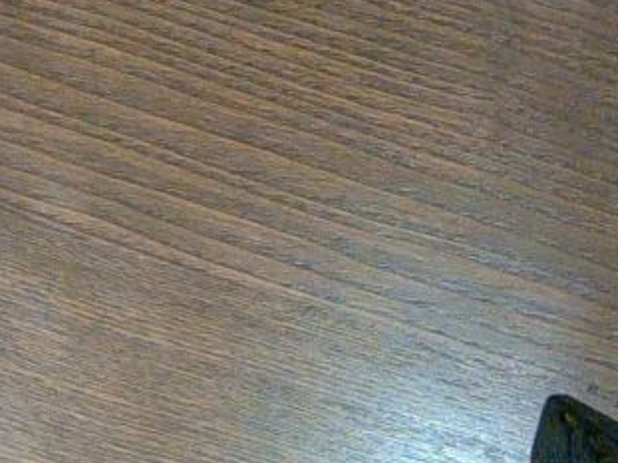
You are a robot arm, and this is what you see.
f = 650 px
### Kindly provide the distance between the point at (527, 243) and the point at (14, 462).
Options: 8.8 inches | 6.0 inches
6.0 inches

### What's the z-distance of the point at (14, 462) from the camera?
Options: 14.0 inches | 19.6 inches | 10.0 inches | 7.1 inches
7.1 inches

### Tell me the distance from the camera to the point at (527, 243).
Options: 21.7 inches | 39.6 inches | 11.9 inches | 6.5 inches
6.5 inches

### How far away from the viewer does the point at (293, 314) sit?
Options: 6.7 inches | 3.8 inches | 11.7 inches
6.7 inches

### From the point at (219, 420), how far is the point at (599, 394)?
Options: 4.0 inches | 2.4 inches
4.0 inches

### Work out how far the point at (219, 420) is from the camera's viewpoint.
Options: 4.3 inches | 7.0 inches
7.0 inches

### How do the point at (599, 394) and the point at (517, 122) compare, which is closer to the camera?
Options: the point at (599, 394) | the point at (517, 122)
the point at (517, 122)

